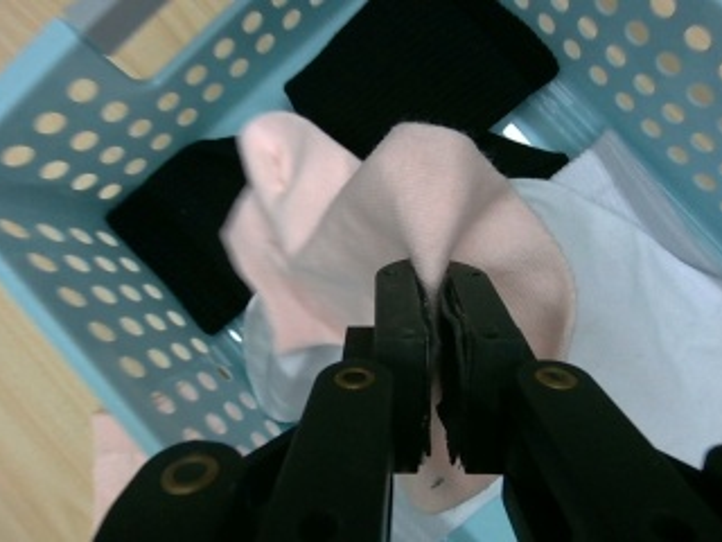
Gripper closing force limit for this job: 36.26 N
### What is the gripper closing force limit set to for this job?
36.26 N

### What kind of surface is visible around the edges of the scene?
A light, wood-grained surface is visible on the left side.

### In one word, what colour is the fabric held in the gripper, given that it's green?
Pink

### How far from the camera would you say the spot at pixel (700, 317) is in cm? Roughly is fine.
19 centimetres.

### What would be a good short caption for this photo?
A black gripper pinches a piece of fabric above a container of folded and loose cloth items.

